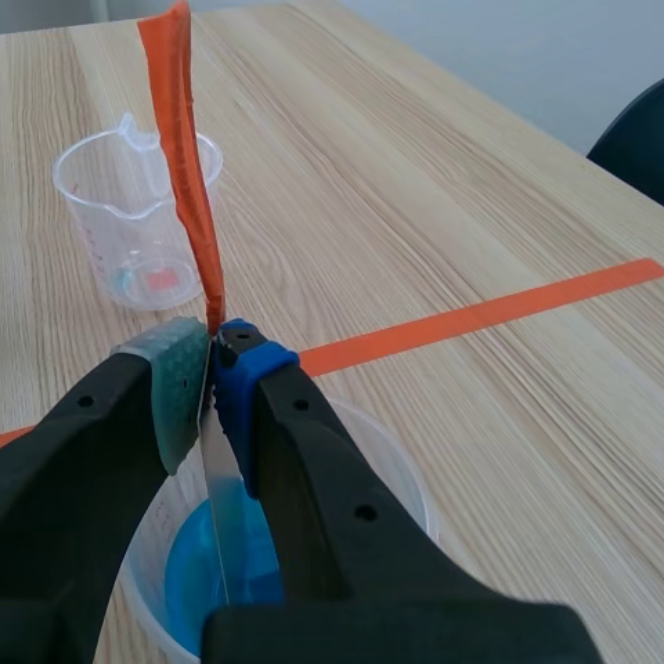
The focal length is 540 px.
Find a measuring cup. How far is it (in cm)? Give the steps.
Pixel: (112, 176)
Opposite edges: (95, 135), (171, 308)
Size in the image = sqrt((171 - 95)**2 + (308 - 135)**2) = 189 px
Actual size ~ 11.3 cm
Distance from the camera = focal length * actual size / size in the image = 540 * 11.3 / 189 = 32.3 cm
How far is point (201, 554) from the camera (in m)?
0.206
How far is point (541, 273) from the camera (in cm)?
36.3
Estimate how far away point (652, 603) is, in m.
0.218
